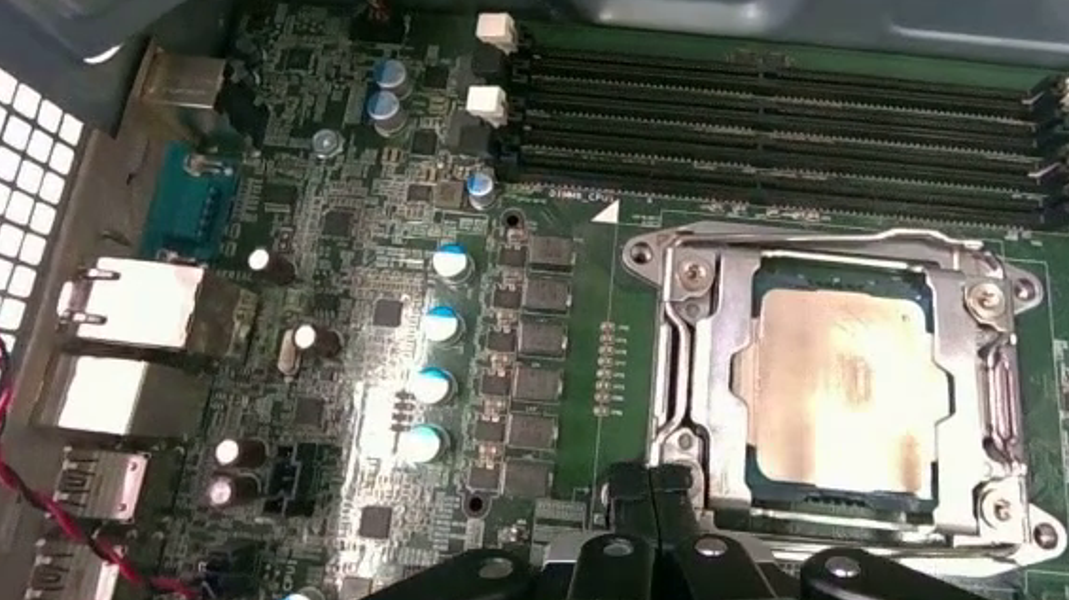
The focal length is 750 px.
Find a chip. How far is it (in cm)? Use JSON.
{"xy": [530, 432], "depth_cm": 16.3}
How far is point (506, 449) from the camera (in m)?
0.166
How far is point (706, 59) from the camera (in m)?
0.197
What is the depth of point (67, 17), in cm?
13.4
